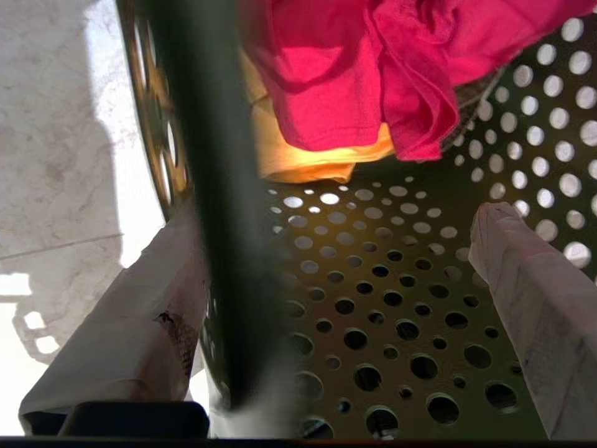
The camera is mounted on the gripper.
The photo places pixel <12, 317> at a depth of 508 mm.
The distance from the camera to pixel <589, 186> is 255 mm.
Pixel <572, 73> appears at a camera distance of 258 mm.
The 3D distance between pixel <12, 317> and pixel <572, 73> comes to 625 mm.
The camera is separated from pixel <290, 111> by 287 mm.
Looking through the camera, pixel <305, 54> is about 261 mm away.
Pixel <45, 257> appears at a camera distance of 469 mm.
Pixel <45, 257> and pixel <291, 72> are 373 mm apart.
